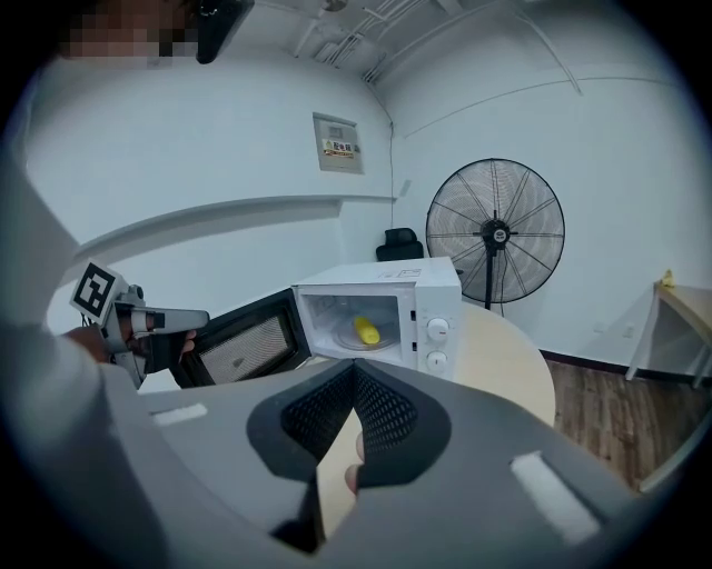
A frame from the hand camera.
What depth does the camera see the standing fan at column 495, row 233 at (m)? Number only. 0.732
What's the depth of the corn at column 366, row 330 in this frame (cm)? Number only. 47.3
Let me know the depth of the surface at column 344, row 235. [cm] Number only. 146.7
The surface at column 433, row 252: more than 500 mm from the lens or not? Yes
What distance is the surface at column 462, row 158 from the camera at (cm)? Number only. 109.4
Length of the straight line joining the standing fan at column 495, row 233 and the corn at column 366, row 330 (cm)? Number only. 85.1
